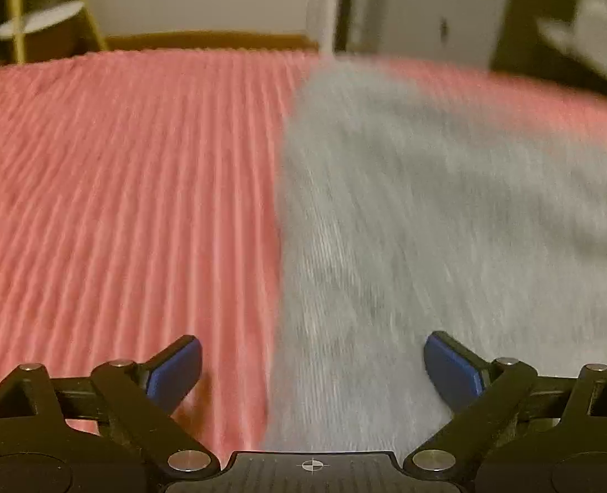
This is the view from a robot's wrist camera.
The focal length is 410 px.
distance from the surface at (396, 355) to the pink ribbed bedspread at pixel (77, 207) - 229 millimetres.
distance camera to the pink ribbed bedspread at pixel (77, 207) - 258 millimetres.
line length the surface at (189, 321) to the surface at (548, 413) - 172 millimetres.
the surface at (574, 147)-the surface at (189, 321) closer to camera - The surface at (189, 321).
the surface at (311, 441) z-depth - 131 millimetres.
